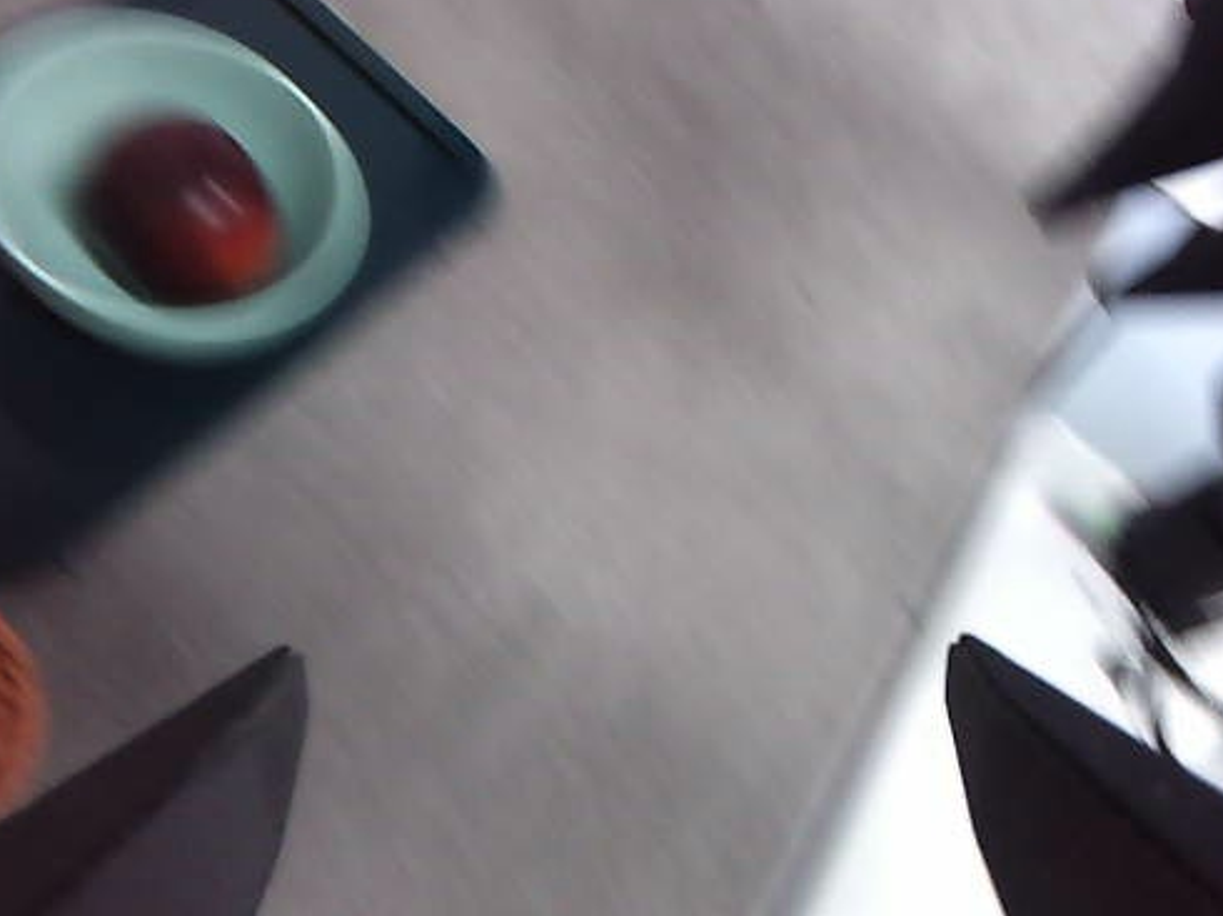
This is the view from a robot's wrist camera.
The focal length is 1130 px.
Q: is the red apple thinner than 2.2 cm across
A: No
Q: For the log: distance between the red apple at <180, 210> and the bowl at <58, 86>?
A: 7.1 cm
